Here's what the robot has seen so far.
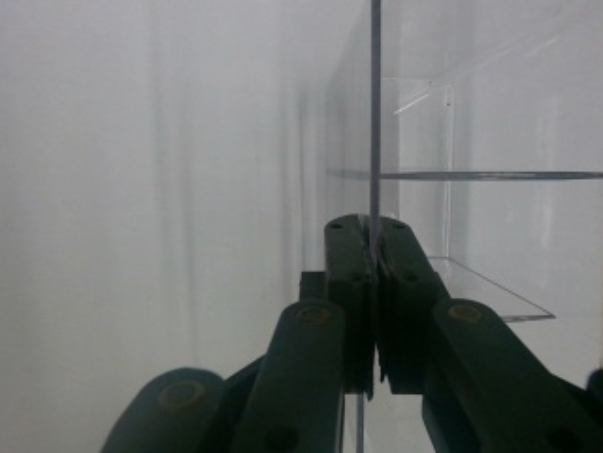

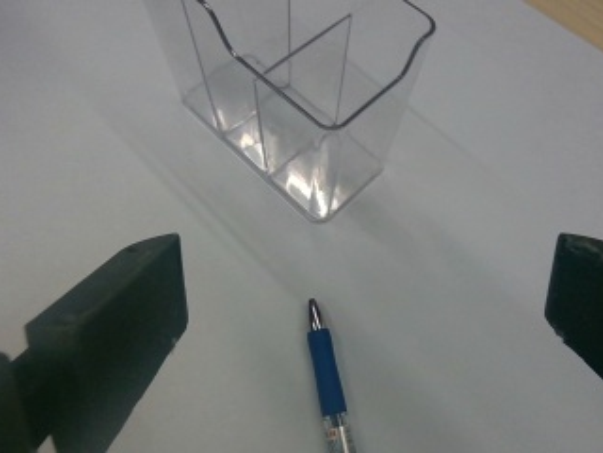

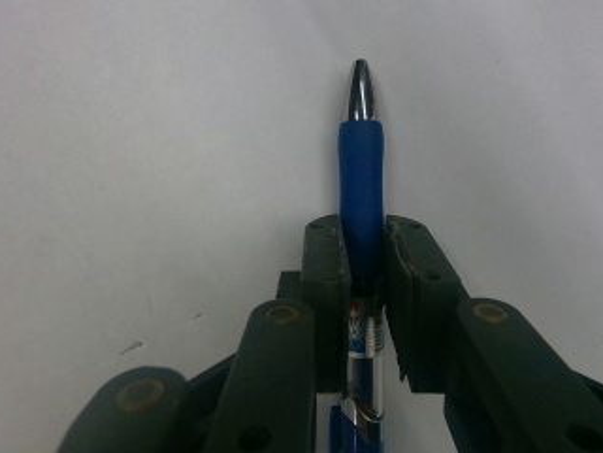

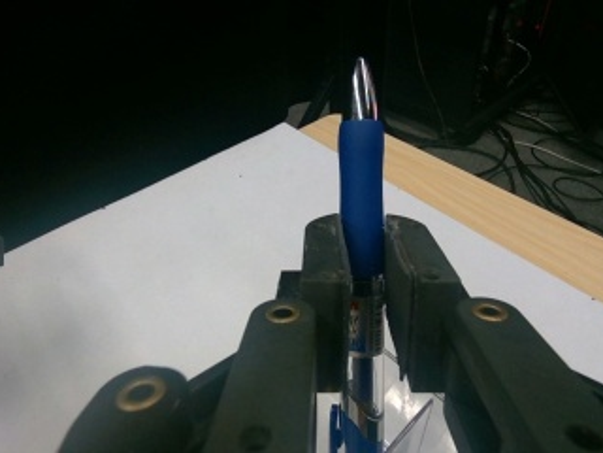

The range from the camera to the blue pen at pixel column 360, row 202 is 4 inches.
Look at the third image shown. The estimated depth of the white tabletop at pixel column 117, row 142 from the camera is 4 inches.
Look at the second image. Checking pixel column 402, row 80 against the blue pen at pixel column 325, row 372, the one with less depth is pixel column 402, row 80.
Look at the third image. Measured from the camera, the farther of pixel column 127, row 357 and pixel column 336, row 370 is pixel column 127, row 357.
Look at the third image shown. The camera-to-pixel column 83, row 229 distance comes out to 4 inches.
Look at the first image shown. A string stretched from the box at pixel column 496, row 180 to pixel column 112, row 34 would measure 8 inches.
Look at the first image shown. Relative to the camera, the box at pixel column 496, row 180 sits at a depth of 9 inches.
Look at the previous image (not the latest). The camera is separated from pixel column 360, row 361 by 4 inches.
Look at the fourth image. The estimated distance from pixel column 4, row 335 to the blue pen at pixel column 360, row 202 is 14 inches.
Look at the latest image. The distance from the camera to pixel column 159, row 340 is 13 inches.
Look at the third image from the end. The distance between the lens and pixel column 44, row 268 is 9 inches.
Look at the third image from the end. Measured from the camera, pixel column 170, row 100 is 10 inches away.
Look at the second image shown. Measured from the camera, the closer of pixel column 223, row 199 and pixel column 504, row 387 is pixel column 504, row 387.
